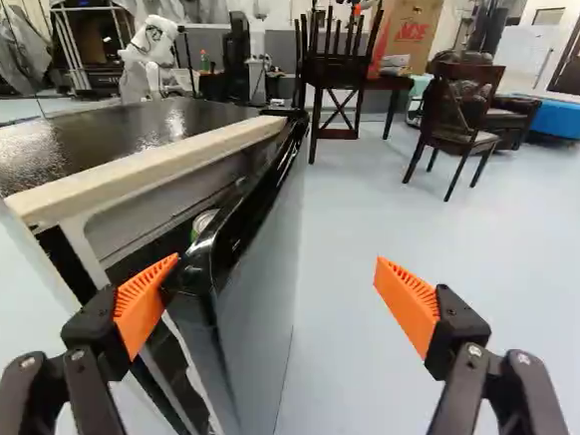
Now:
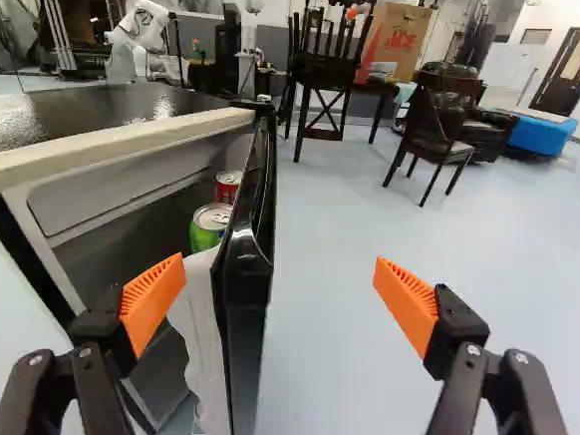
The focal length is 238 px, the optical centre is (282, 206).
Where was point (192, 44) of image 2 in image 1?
[201, 55]
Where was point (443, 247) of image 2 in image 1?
[475, 243]
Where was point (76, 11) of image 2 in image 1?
[86, 32]
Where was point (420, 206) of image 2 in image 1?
[444, 200]
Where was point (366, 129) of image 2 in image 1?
[380, 125]
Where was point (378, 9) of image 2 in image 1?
[386, 3]
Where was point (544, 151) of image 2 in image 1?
[568, 134]
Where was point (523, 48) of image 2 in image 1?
[536, 29]
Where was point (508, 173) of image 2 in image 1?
[533, 160]
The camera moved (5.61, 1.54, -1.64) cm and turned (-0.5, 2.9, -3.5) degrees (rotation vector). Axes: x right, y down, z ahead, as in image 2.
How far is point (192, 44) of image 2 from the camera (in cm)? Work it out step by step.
Match in image 1: (201, 55)
Lens distortion: small
With the camera's turn undone = (201, 55) rotated by (0.5, -2.9, 3.5) degrees = (197, 44)
Shift in x = 197 - 192 = 5 px, too small to triangulate
Depth by eye ≈ 277.5 cm
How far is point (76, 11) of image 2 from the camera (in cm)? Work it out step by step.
Match in image 1: (86, 32)
Lens distortion: too large to triangulate
Depth by eye ≈ 376.0 cm
